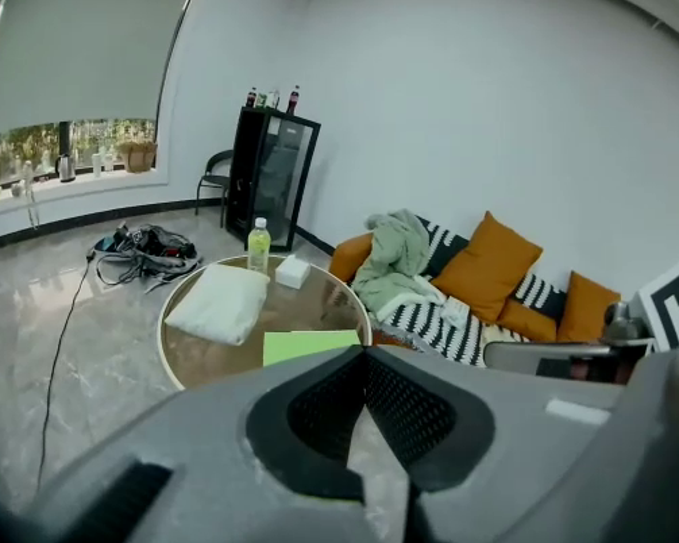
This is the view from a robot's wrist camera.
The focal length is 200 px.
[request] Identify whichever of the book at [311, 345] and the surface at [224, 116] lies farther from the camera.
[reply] The surface at [224, 116]
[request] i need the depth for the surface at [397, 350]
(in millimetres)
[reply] Around 100 mm
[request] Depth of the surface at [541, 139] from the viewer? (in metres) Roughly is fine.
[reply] Around 0.64 m
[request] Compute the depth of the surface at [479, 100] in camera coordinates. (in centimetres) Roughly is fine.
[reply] Around 76 cm
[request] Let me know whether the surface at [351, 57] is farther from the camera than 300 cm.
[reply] No
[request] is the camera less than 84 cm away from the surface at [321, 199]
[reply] No
